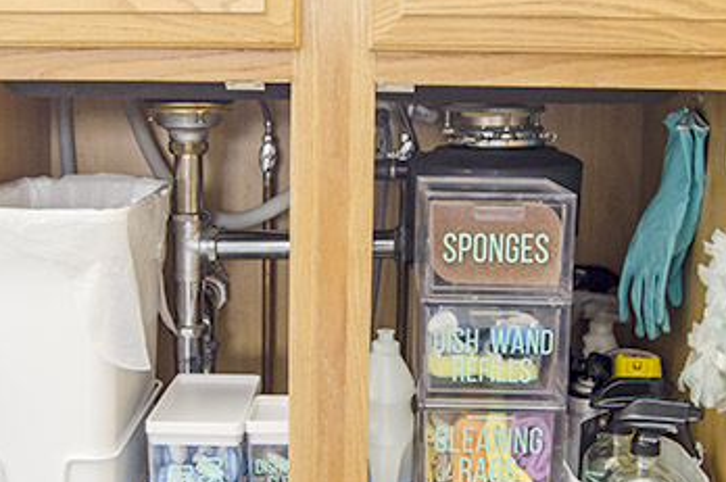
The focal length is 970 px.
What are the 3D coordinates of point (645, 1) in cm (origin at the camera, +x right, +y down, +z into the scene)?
(29, -25, 103)

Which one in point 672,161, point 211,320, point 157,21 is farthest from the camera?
point 211,320

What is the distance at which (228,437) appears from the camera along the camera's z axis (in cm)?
114

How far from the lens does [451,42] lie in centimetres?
103

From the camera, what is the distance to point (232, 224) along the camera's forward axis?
1.50 metres

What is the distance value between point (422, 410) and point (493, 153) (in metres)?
0.36

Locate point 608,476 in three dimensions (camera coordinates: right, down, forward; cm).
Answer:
(30, 29, 121)

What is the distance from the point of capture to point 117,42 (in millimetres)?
1018

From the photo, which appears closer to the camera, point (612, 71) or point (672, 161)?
point (612, 71)

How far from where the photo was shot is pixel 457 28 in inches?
40.5

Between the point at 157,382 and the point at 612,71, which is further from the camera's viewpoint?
the point at 157,382

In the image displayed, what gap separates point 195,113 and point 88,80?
29 cm

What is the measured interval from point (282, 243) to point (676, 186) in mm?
528

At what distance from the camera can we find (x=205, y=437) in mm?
1134

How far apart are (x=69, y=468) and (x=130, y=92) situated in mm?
462

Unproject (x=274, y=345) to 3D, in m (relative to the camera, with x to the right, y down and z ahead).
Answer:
(-0.14, 0.17, 1.56)

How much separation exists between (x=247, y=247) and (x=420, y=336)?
33 cm

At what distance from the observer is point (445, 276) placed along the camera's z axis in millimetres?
1150

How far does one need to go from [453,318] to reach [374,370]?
0.12 metres

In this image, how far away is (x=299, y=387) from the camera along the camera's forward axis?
1063 millimetres

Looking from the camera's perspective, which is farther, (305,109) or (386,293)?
(386,293)

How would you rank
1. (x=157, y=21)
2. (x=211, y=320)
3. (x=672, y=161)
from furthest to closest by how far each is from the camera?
1. (x=211, y=320)
2. (x=672, y=161)
3. (x=157, y=21)

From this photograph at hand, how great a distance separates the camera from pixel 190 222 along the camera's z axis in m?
1.40
